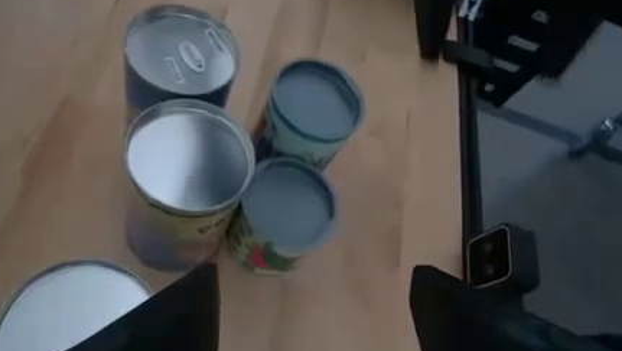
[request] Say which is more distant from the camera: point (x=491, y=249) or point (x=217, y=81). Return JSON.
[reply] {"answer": "point (x=491, y=249)"}
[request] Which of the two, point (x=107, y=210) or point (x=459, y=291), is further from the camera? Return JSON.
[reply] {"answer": "point (x=107, y=210)"}
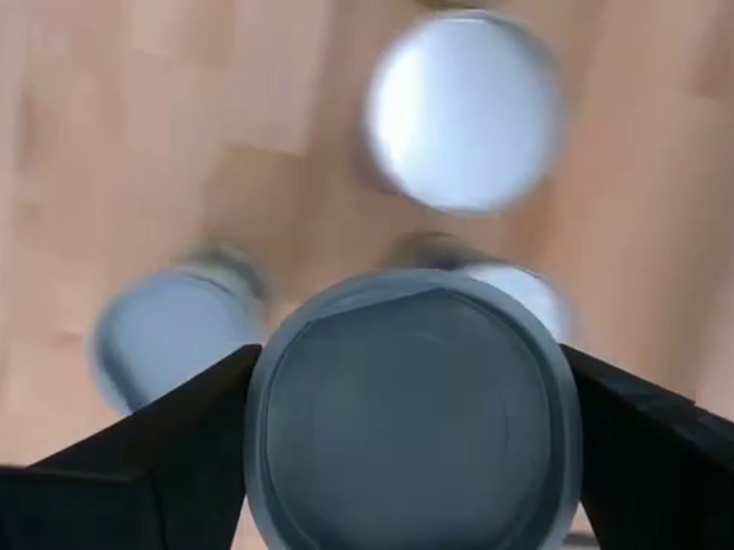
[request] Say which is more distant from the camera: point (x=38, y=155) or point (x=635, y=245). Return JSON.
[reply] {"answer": "point (x=635, y=245)"}
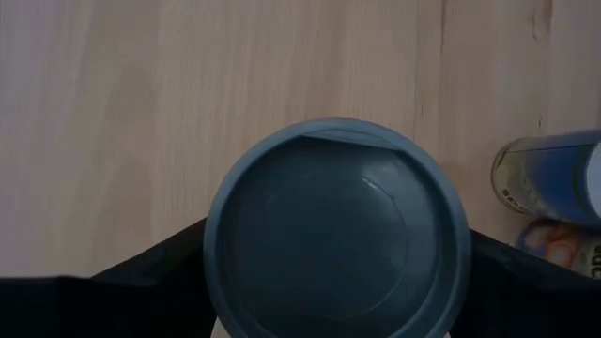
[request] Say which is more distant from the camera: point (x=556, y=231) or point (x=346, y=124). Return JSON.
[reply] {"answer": "point (x=556, y=231)"}
